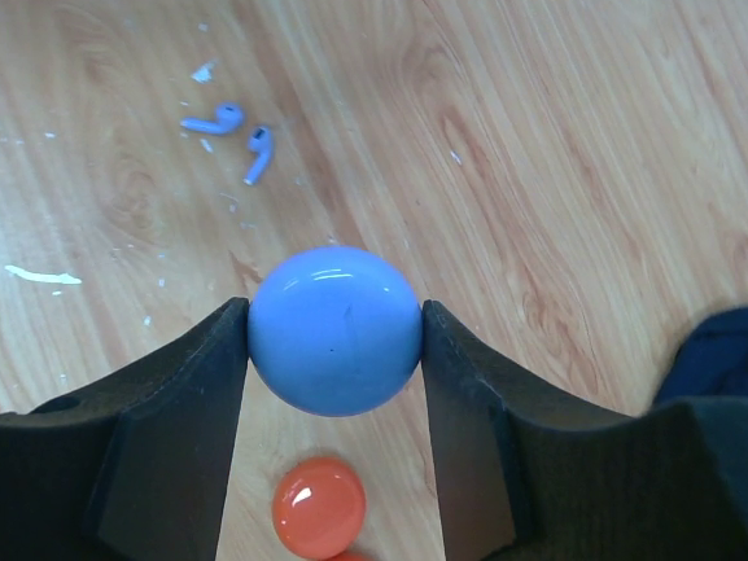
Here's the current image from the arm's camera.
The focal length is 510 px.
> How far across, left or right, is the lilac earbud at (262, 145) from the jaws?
1.8 inches to the left
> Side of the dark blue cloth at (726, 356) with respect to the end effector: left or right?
Right
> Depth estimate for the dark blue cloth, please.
13.0 inches
